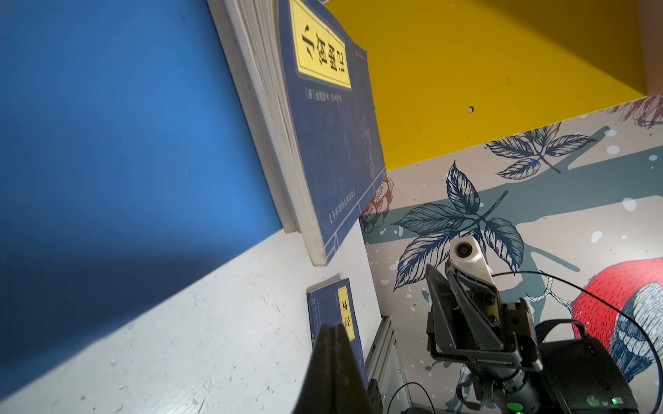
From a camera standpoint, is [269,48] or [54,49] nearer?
[54,49]

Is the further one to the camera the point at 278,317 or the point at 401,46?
the point at 278,317

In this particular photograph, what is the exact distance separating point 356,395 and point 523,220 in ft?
2.110

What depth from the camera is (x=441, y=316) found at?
249 mm

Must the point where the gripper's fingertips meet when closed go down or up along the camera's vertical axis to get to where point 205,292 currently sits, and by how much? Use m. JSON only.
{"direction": "down", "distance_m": 0.034}

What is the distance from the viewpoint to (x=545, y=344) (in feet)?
0.871

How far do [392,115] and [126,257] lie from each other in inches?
10.57

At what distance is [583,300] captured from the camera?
0.506 meters

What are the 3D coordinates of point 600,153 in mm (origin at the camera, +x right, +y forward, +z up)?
(540, 467, 90)

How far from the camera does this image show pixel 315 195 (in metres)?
0.119

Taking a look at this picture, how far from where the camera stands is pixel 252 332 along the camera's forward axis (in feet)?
0.891

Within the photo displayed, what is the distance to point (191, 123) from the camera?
3.87 inches

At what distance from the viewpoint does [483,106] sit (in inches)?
9.46

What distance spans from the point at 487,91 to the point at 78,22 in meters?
0.293

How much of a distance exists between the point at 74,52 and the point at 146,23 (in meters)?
0.031

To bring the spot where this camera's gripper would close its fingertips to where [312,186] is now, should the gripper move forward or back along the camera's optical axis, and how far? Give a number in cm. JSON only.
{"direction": "forward", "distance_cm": 2.3}

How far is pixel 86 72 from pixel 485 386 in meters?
0.384

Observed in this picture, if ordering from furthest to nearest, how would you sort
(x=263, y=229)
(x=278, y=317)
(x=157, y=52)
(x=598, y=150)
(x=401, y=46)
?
(x=598, y=150) → (x=278, y=317) → (x=401, y=46) → (x=263, y=229) → (x=157, y=52)

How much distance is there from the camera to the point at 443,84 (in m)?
0.249

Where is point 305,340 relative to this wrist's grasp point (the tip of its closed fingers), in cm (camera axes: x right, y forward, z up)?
(-3.7, 25.6, -14.4)

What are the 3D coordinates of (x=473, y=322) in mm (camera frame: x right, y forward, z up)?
(134, 218, -106)

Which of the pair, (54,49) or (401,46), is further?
(401,46)

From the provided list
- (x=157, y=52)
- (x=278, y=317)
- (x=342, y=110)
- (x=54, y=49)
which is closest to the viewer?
(x=54, y=49)

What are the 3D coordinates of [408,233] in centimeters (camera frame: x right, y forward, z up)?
(22.0, 66.0, -8.4)

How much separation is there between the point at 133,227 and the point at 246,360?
24.4 cm

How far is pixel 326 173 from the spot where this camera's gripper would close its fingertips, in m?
0.078

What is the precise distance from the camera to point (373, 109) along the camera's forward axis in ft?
0.849
